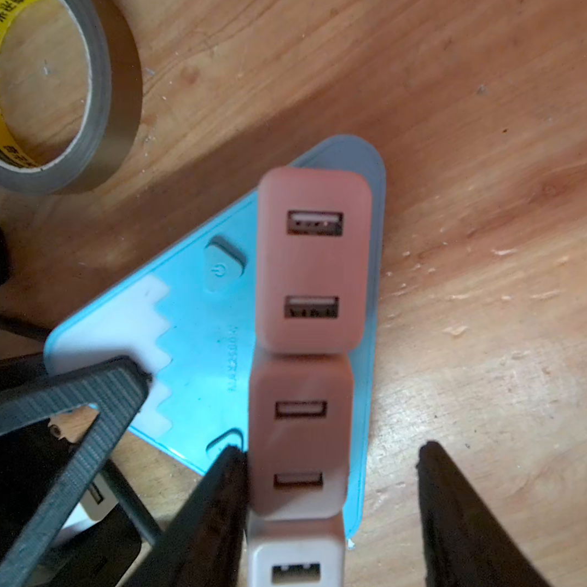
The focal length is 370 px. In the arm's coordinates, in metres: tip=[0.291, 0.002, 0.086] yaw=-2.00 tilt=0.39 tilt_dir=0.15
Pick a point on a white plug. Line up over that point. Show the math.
White plug: at (296, 552)
Going straight down, the gripper lands at: (334, 464)
Offset right in the picture ≈ -0.005 m
Offset up in the picture ≈ -0.012 m
Picture right, in the arm's axes = (cos(yaw), sin(yaw)) = (cos(-2.00), sin(-2.00)) = (-0.416, -0.909)
Picture up, in the arm's axes = (-sin(yaw), cos(yaw)) = (0.909, -0.416)
Move = offset right · picture right + offset up · picture up = -0.005 · (-0.416, -0.909) + (-0.012) · (0.909, -0.416) = (-0.009, 0.010) m
Goal = tip + move = (0.291, 0.002) + (-0.009, 0.010) = (0.282, 0.012) m
Length of the move = √((-0.009)² + 0.010²) = 0.013 m
Lined up already (within 0.02 m)? 0.013 < 0.02, so yes
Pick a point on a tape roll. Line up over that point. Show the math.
Tape roll: at (39, 76)
Going straight down, the gripper lands at: (334, 464)
Offset right in the picture ≈ -0.168 m
Offset up in the picture ≈ 0.120 m
Picture right, in the arm's axes = (cos(yaw), sin(yaw)) = (cos(-2.00), sin(-2.00)) = (-0.416, -0.909)
Picture up, in the arm's axes = (-sin(yaw), cos(yaw)) = (0.909, -0.416)
Move = offset right · picture right + offset up · picture up = -0.168 · (-0.416, -0.909) + 0.120 · (0.909, -0.416) = (0.179, 0.103) m
Goal = tip + move = (0.291, 0.002) + (0.179, 0.103) = (0.470, 0.105) m
Length of the move = √(0.179² + 0.103²) = 0.207 m
Lined up already (within 0.02 m)? 0.207 ≥ 0.02, so no
